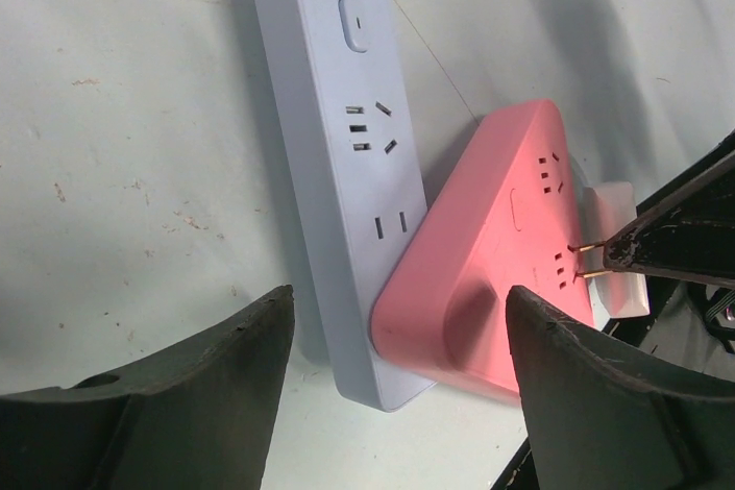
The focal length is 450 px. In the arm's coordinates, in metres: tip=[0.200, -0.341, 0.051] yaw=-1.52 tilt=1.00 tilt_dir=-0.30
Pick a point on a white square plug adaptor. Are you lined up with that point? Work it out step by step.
White square plug adaptor: pixel (328, 37)
Where the gripper would land if lowered straight down: (399, 297)
Gap right in the image ≈ -0.023 m
Gap up in the image ≈ 0.086 m
Image right, in the arm's axes = (cos(yaw), sin(yaw)) = (cos(-1.52), sin(-1.52)) = (0.051, -0.999)
Image up, in the arm's axes = (-sin(yaw), cos(yaw)) = (0.999, 0.051)
Move = gap right × image right + gap up × image up = -0.023 × (0.051, -0.999) + 0.086 × (0.999, 0.051) = (0.085, 0.027) m
New position = tip + move = (0.200, -0.341) + (0.085, 0.027) = (0.285, -0.314) m
Length of the move = √(0.085² + 0.027²) = 0.089 m
Lined up (within 0.02 m)? 0.089 ≥ 0.02, so no
